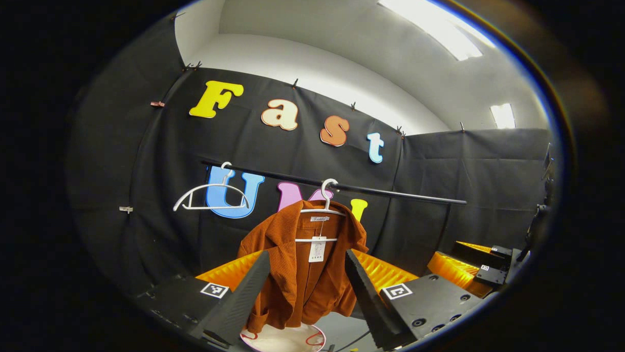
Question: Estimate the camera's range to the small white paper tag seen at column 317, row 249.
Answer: 41.2 cm

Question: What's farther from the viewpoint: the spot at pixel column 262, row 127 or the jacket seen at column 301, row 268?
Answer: the spot at pixel column 262, row 127

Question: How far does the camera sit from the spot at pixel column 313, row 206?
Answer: 41.0 cm

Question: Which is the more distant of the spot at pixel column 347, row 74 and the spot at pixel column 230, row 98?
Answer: the spot at pixel column 347, row 74

